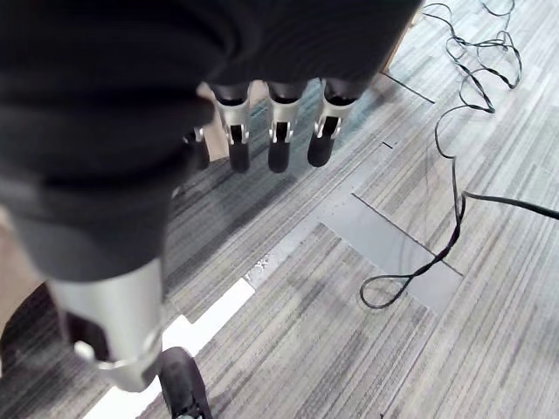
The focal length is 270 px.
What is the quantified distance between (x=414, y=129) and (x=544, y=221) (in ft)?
1.371

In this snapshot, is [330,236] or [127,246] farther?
[330,236]

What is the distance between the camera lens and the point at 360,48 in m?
0.071

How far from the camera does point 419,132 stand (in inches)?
32.65

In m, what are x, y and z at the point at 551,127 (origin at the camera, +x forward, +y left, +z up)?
(0.862, -0.887, 0.311)

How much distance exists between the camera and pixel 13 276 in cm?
32.7

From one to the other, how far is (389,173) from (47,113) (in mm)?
811

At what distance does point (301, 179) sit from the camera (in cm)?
73.8

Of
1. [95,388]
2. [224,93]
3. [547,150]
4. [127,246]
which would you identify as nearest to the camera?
[127,246]

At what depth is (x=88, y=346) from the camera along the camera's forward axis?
7.6 centimetres

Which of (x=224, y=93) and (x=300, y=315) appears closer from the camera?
(x=224, y=93)

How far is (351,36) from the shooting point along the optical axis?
0.221ft

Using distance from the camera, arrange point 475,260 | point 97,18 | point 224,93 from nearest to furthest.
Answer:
point 97,18, point 224,93, point 475,260

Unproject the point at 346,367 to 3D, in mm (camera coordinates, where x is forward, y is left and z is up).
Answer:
(552, -147, -286)

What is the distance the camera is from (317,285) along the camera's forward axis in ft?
2.028

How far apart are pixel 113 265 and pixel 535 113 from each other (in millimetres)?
1271

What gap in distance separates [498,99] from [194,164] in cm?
119.7

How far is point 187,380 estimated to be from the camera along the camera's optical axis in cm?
51.0

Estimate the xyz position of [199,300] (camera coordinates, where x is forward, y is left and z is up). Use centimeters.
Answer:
(59.4, 16.0, -16.4)

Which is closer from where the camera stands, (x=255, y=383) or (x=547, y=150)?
(x=255, y=383)

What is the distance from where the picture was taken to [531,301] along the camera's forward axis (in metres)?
0.628

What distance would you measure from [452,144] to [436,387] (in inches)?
25.86

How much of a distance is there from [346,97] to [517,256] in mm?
808
